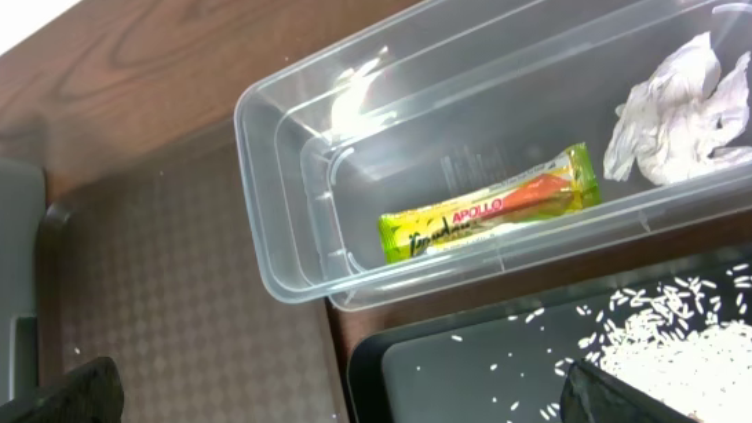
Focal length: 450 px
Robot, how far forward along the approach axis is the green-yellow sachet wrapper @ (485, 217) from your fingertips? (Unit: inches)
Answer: Approximately 7.6 inches
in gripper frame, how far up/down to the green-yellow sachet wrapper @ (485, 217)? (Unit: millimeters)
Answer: Down by 36 millimeters
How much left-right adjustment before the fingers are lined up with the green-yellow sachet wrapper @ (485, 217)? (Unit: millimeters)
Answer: Right by 94 millimeters
